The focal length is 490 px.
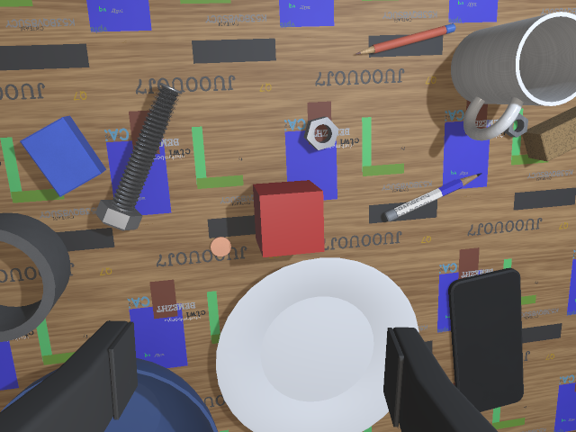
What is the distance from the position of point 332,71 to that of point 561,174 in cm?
25.8

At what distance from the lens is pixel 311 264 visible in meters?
0.448

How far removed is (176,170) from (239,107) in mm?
77

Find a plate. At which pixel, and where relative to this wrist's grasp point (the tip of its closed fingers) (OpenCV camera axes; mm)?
(311, 347), offset (32, 89, 336)

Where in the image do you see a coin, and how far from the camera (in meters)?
[220, 246], 0.443 meters

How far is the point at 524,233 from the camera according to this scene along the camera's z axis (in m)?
0.498

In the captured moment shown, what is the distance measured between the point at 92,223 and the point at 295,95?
0.208 metres

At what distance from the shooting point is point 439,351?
515 millimetres

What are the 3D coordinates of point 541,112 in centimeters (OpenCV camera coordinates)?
(24.4, -10.0, 46.9)

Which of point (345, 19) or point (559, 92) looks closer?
point (559, 92)

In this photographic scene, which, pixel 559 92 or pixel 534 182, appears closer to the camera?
pixel 559 92

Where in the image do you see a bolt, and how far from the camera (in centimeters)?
(139, 165), 39.2 centimeters

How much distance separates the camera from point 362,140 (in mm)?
444

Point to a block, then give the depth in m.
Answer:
(289, 218), 0.395 m

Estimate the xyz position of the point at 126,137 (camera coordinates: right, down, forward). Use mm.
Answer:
(-135, -66, 408)

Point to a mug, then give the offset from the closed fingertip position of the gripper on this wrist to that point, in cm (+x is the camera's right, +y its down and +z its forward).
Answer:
(498,68), offset (17.0, -15.5, 22.8)

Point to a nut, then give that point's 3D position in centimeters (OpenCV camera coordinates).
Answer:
[329, 137], at (3.7, -6.9, 42.9)

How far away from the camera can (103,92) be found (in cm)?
39.6

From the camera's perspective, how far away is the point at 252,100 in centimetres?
41.9

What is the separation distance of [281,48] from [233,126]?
7.7 centimetres

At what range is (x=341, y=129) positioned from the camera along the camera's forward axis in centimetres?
43.8

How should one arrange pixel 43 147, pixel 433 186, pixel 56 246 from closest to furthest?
pixel 43 147 < pixel 56 246 < pixel 433 186

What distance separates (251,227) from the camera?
1.463 feet
